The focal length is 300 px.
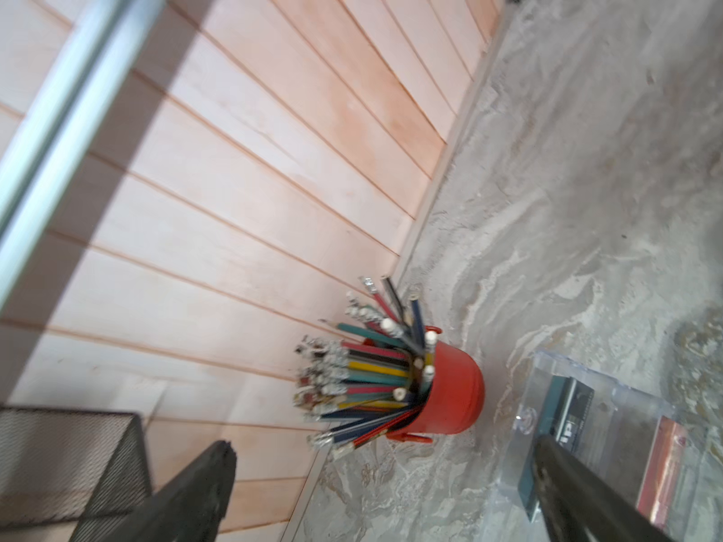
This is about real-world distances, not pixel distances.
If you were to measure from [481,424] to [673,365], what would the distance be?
172 mm

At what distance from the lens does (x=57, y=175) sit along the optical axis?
23.0 centimetres

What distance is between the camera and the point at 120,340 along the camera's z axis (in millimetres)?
308

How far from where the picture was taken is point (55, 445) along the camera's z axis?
292mm

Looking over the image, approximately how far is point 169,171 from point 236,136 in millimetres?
73

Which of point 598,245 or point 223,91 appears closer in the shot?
point 598,245

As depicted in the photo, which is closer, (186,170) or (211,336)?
(186,170)

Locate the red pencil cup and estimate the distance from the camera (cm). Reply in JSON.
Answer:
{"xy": [453, 390], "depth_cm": 27.2}

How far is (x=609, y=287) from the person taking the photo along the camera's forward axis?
278 mm

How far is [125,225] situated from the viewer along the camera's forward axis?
0.964 ft

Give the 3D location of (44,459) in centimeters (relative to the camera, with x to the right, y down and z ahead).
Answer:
(-28.6, 16.0, 28.9)

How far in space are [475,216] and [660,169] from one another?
0.620 ft

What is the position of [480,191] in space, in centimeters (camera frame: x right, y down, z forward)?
(16.8, -10.4, 41.8)

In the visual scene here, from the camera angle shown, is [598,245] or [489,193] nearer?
[598,245]

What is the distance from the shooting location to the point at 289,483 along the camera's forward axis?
1.509 feet

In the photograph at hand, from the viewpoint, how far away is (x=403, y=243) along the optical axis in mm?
510

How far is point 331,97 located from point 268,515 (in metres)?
0.552

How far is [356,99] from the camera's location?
1.344 ft
